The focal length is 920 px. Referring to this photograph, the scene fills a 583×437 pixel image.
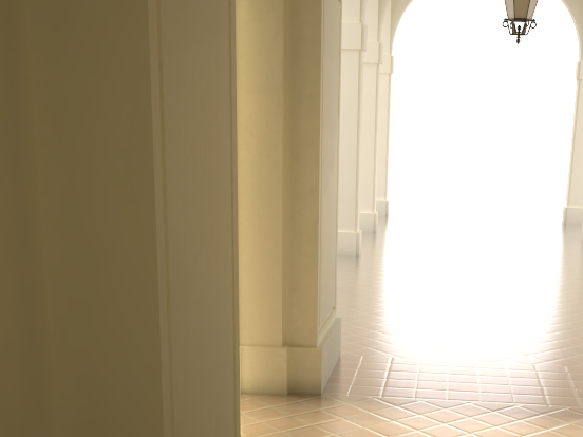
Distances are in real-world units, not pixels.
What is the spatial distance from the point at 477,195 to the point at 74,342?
3023 cm

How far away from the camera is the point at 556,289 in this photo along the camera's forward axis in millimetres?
13982

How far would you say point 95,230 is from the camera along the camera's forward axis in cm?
373

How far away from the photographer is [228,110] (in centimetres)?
484

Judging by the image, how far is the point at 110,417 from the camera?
3803mm

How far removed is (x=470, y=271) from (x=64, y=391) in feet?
40.8

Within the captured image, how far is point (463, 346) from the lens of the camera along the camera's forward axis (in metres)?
10.2

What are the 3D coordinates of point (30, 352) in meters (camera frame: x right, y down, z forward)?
(-1.00, 0.51, 3.63)

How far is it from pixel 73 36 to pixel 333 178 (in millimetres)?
5513

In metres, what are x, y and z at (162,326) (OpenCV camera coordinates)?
(-0.52, 0.43, 3.75)

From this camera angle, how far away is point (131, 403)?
149 inches

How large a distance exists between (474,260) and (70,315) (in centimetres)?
1388

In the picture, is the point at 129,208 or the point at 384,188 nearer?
the point at 129,208

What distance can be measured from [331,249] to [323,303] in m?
0.65

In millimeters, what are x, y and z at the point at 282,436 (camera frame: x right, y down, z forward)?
(-84, 1676, 7077)

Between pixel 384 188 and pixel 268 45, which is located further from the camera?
pixel 384 188

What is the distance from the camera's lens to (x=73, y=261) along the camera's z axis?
3.76 m

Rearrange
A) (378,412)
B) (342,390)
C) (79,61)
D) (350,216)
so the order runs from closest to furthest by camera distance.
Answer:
1. (79,61)
2. (378,412)
3. (342,390)
4. (350,216)

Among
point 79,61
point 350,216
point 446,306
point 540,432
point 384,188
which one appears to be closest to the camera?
point 79,61

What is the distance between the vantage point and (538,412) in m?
7.73

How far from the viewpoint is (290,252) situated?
8.21 metres

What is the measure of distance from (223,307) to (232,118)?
3.14ft

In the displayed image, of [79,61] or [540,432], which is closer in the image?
[79,61]
